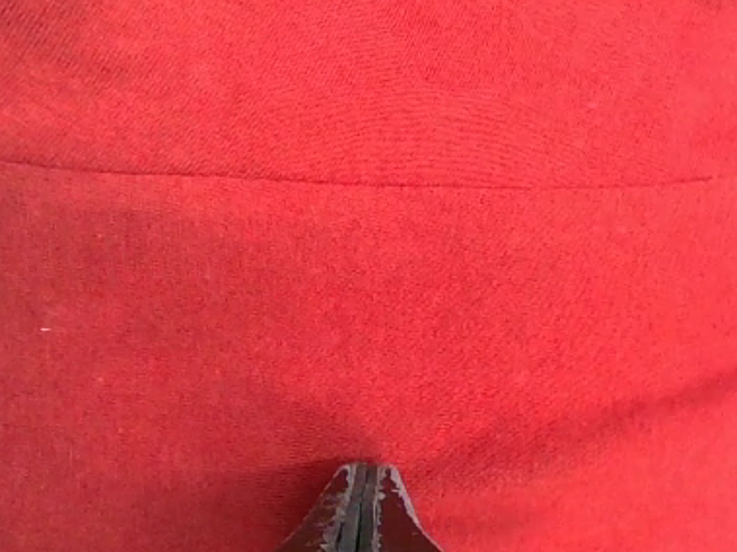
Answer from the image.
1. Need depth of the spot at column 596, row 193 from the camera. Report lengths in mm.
Looks like 154 millimeters.
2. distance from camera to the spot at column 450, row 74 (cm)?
14.9 centimeters or so.
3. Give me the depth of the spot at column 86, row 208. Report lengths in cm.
Maybe 13.3 centimeters.
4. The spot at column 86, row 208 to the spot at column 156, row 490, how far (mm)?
It comes to 51 millimeters.
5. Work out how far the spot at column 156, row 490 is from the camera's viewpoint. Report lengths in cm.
13.5 centimeters or so.
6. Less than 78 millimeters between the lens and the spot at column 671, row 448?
No
